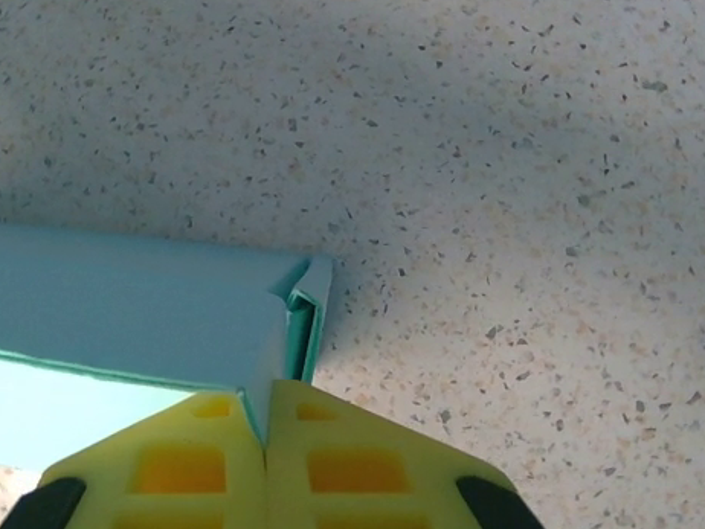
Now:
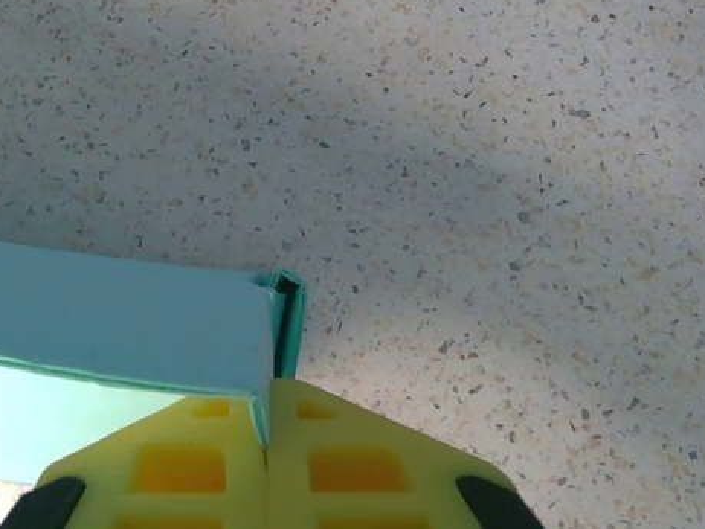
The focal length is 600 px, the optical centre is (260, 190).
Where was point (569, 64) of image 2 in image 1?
[647, 30]
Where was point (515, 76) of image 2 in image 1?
[582, 46]
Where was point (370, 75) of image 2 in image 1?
[422, 48]
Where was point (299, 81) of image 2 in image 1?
[348, 56]
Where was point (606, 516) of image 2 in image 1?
[656, 508]
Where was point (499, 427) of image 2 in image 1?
[547, 415]
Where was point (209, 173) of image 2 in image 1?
[256, 153]
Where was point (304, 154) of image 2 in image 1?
[352, 134]
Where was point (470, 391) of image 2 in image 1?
[518, 377]
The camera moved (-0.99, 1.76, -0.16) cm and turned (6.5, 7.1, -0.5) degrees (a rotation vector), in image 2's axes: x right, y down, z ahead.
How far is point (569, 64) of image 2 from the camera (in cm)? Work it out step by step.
Match in image 1: (647, 30)
Lens distortion: small
Corrected for the turn = (647, 30) rotated by (-6.5, -7.1, 0.5) degrees = (543, 112)
Disparity in y = 112 - 64 = 48 px
Pixels from centre = 112 - 190 = -78 px
Depth = (focal length * move down - pixels from centre * move ahead) / disparity = (600 * 1.76 - (-78) * (-0.16)) / 48 = (1056 - 12.48) / 48 = 1043.52 / 48 = 21.7 cm
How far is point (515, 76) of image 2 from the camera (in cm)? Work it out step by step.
Match in image 1: (582, 46)
Lens distortion: small
Corrected for the turn = (582, 46) rotated by (-6.5, -7.1, 0.5) degrees = (487, 125)
Disparity in y = 125 - 76 = 49 px
Pixels from centre = 125 - 190 = -65 px
Depth = (focal length * move down - pixels from centre * move ahead) / disparity = (600 * 1.76 - (-65) * (-0.16)) / 49 = (1056 - 10.4) / 49 = 1045.6 / 49 = 21.3 cm
